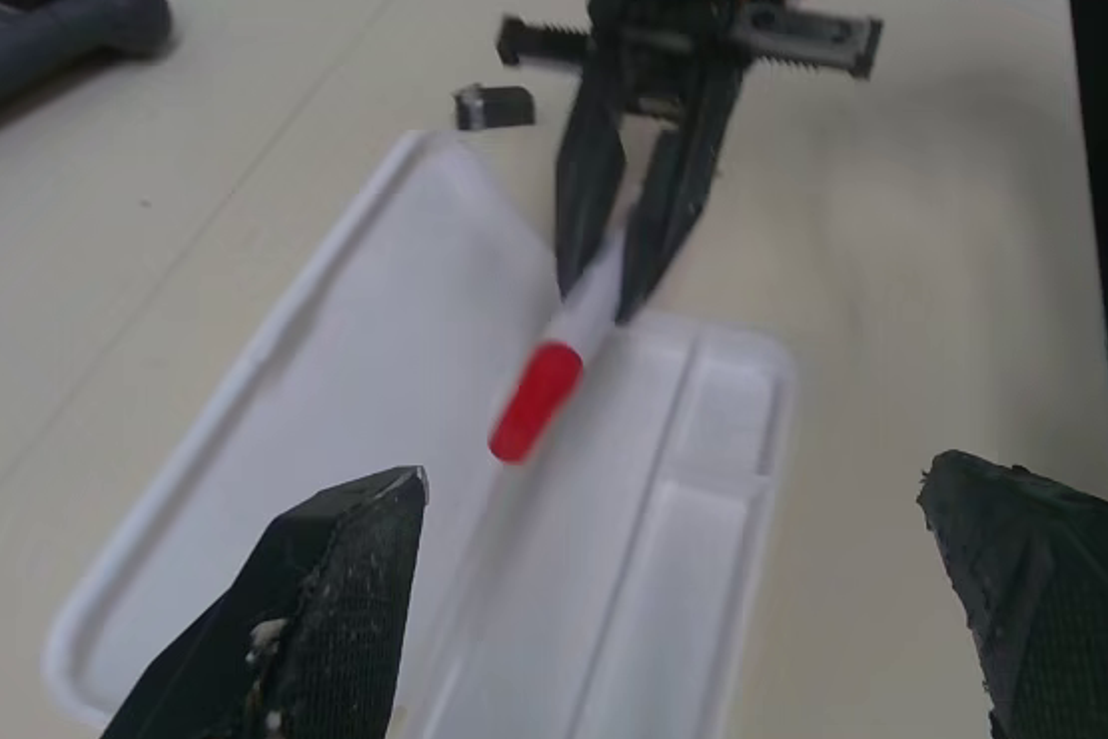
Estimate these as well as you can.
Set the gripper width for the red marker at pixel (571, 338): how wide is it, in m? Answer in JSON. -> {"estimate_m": 0.013}
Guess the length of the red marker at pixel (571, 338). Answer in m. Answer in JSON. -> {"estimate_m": 0.063}
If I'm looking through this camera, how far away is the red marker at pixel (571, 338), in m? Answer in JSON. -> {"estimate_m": 0.202}
